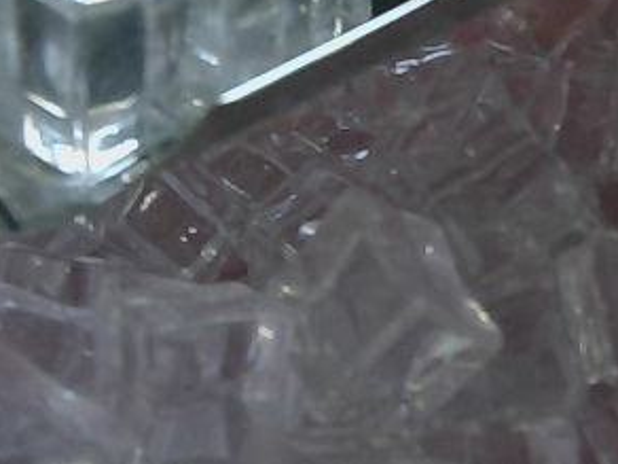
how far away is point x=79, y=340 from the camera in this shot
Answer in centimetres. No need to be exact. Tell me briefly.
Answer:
Looks like 16 centimetres.
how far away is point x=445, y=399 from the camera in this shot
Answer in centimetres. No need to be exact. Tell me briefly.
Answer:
Looks like 16 centimetres.
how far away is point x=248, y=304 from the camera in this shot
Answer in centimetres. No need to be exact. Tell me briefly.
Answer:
Looks like 17 centimetres.
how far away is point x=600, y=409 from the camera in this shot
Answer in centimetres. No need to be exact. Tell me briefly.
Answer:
Looks like 16 centimetres.
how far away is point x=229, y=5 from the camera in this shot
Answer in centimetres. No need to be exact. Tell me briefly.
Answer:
Looks like 16 centimetres.
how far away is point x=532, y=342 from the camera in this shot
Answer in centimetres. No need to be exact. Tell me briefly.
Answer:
Looks like 17 centimetres.
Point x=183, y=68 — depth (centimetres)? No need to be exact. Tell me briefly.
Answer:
16 centimetres.
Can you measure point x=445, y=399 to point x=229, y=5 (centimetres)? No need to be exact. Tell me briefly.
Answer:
Somewhere around 7 centimetres.
